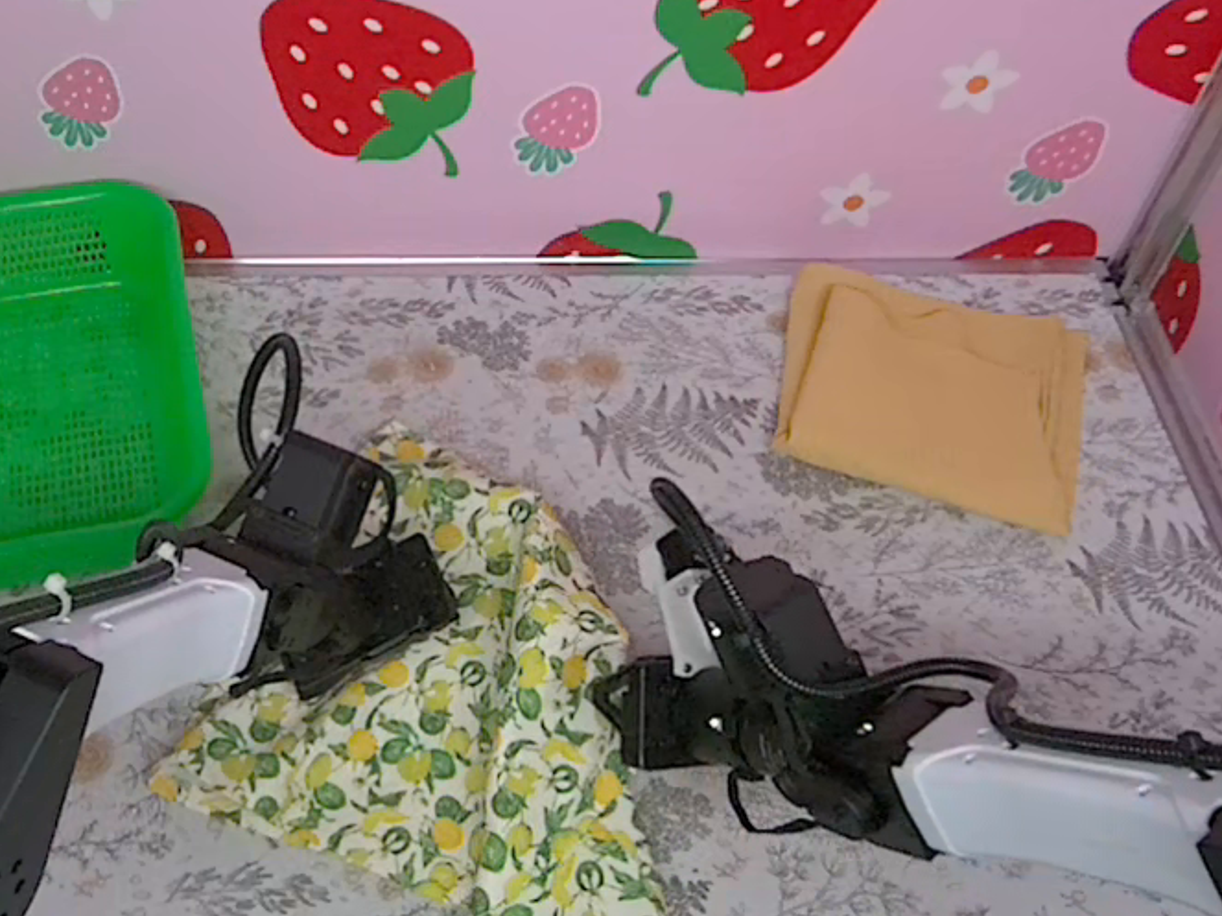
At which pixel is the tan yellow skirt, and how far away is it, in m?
(983, 410), 1.122 m
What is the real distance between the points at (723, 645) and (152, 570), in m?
0.315
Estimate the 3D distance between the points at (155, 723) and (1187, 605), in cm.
77.7
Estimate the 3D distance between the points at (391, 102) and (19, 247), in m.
0.353
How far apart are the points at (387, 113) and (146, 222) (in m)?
0.232
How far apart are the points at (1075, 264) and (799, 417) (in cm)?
38.5
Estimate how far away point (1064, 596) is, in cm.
102.7
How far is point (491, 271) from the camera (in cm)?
124.2
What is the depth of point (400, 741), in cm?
94.6
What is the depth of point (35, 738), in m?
0.500
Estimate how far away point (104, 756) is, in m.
0.941
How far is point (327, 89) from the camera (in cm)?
113.2
